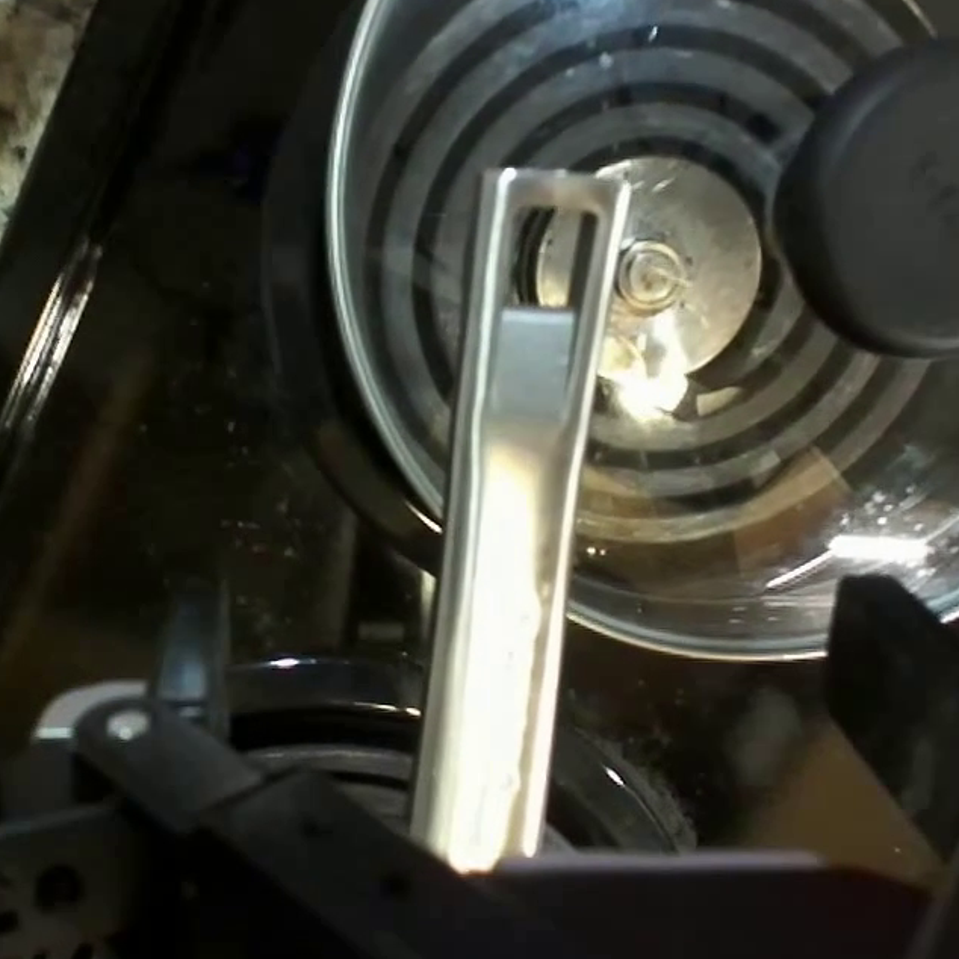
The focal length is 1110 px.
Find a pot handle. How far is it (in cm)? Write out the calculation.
Position in the image: (512, 566)
Endpoints: (448, 513), (574, 528)
Size in the image = √((574 - 448)² + (528 - 513)²) = 127 px
True size ≈ 2.0 cm
Distance from the camera = focal length × true size / size in the image = 1110 × 2.0 / 127 = 17.5 cm
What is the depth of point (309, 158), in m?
0.267
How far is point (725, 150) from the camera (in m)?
0.257
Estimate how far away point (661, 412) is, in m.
0.275
